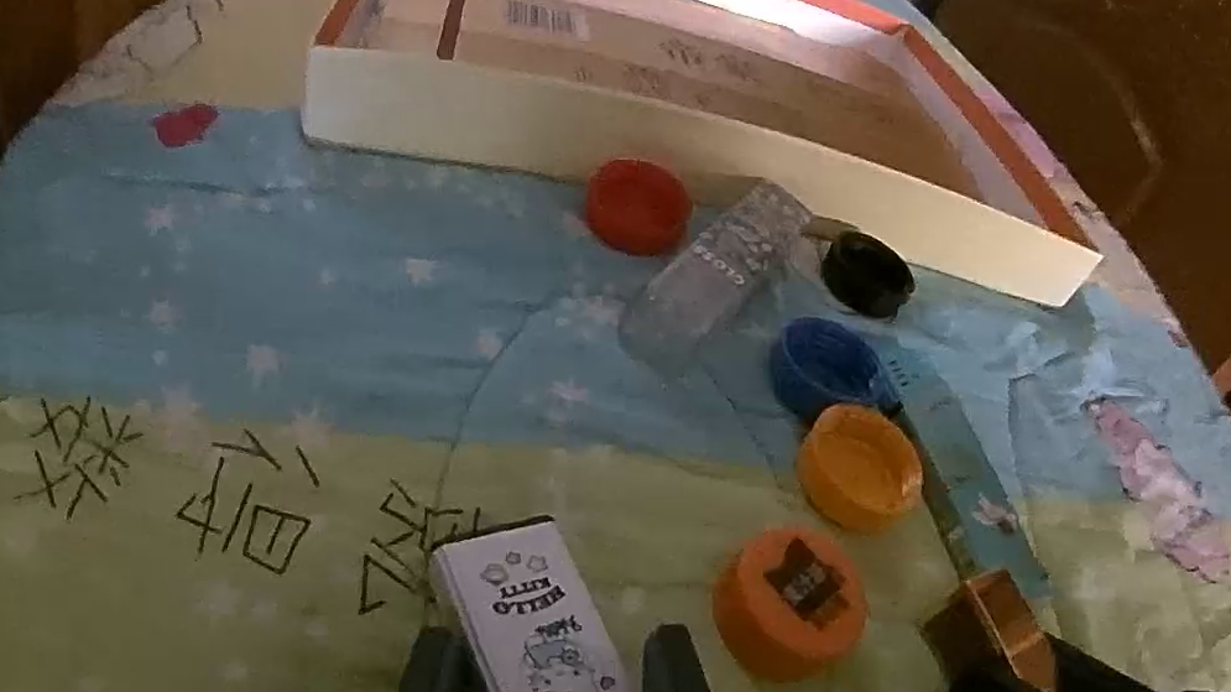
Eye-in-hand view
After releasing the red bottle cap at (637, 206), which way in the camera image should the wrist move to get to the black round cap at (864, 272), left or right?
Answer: Right.
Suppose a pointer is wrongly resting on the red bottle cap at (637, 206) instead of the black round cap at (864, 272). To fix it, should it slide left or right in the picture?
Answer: Right.
